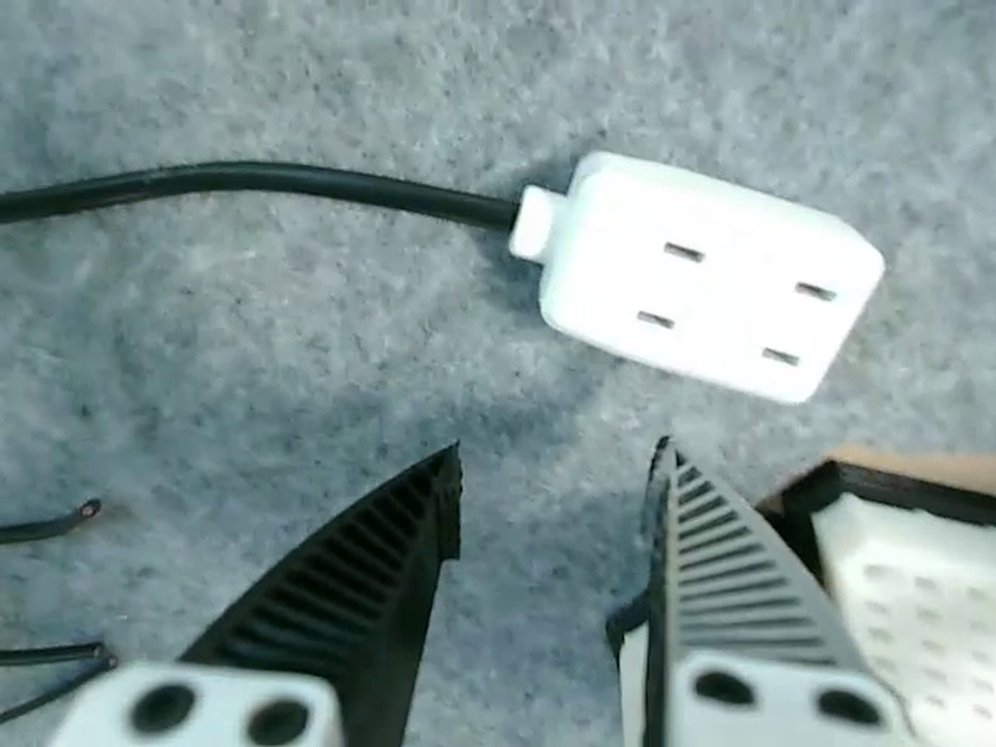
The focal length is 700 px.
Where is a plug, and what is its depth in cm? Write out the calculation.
Location: (679, 271)
Edges: (516, 222), (853, 323)
Size in the image = √((853 − 516)² + (323 − 222)²) = 352 px
Actual size ≈ 7.1 cm
Depth = focal length × actual size / size in the image = 700 × 7.1 / 352 = 14.1 cm
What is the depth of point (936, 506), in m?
0.179
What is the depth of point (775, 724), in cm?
7.1
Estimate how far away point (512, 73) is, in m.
0.148
